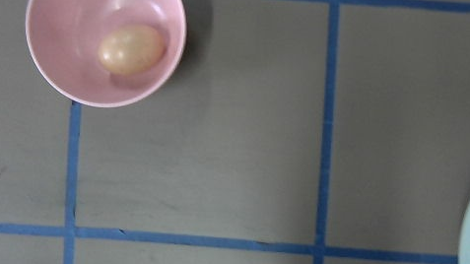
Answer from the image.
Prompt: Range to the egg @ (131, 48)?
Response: ~15.9 in

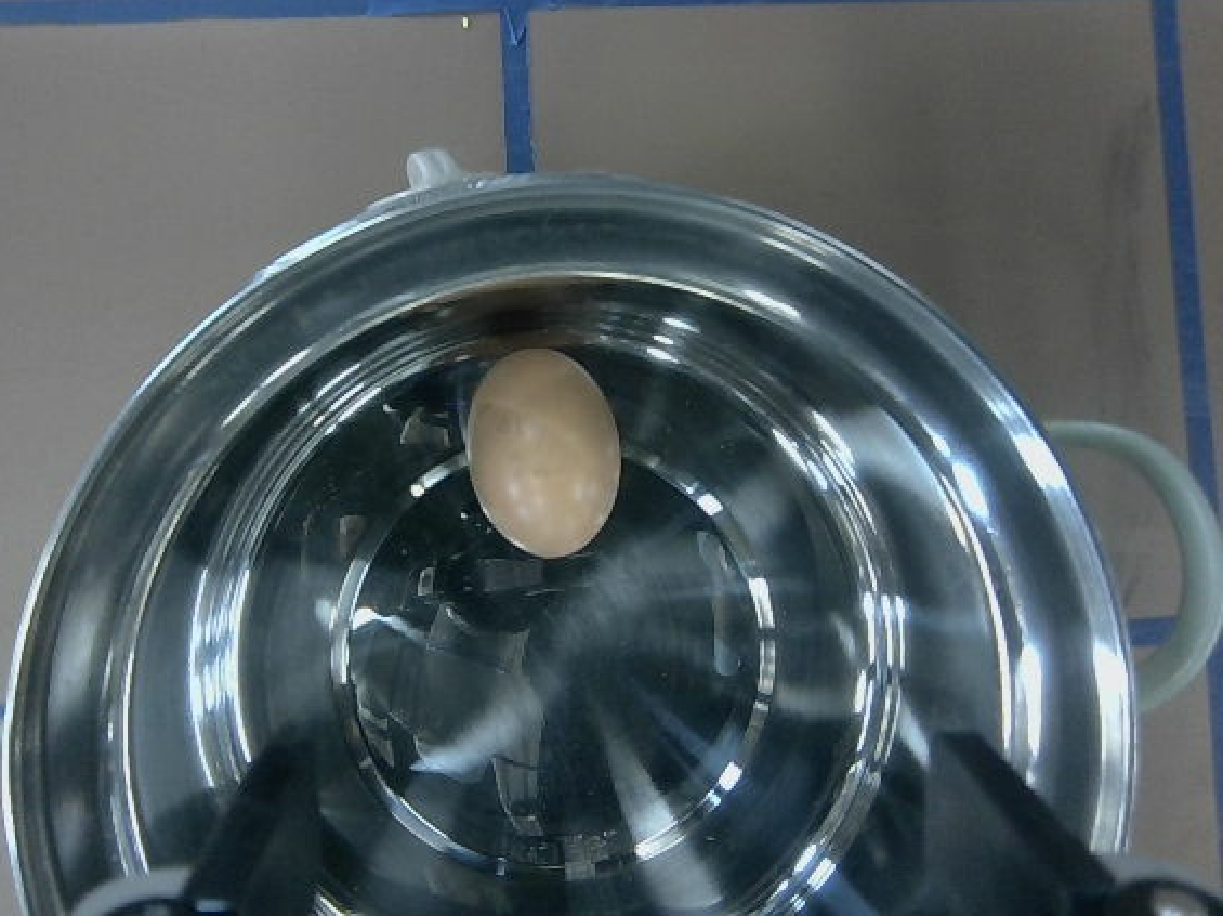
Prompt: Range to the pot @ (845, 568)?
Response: ~11.2 in

